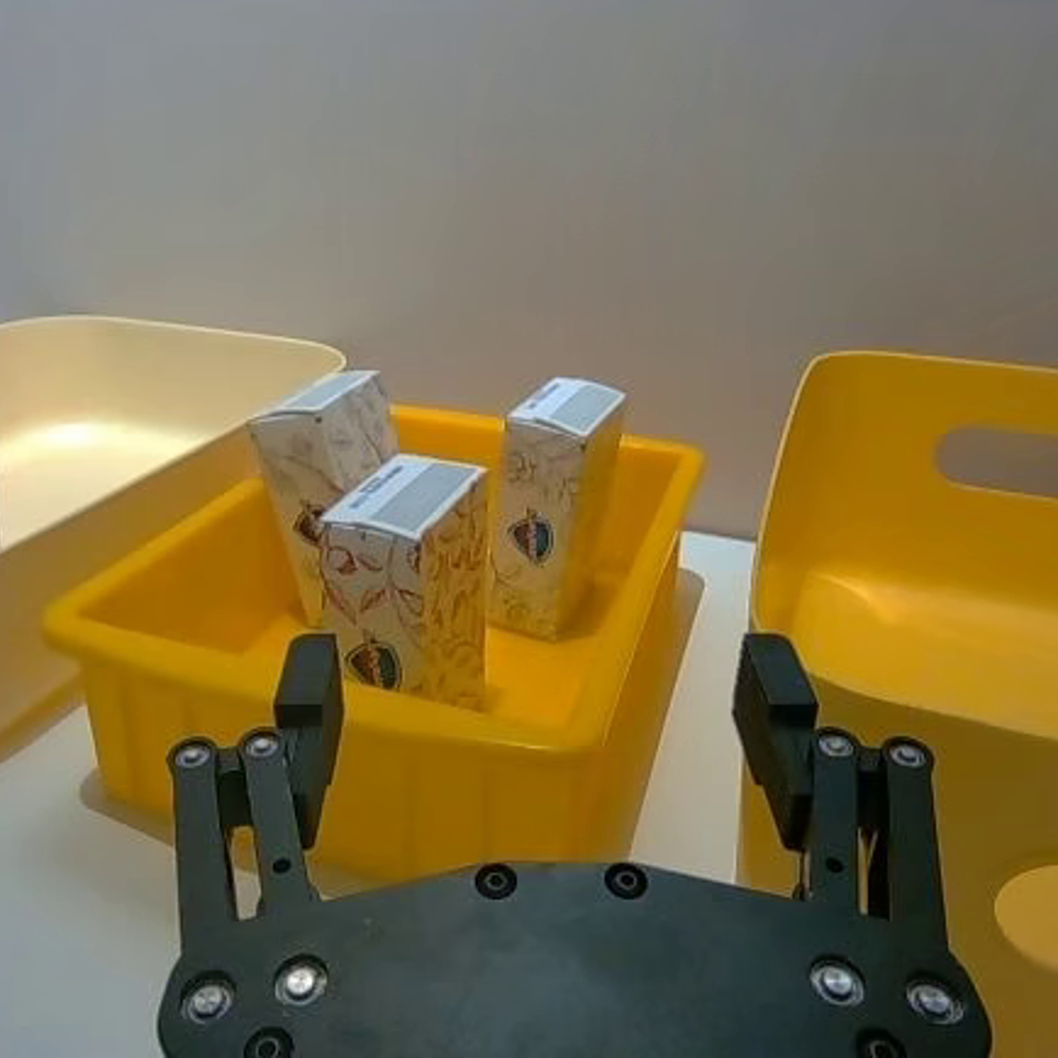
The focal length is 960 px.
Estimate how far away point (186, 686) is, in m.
0.27
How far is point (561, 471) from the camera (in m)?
0.38
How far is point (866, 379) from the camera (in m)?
0.44
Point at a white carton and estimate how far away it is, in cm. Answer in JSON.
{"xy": [561, 435], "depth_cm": 37.7}
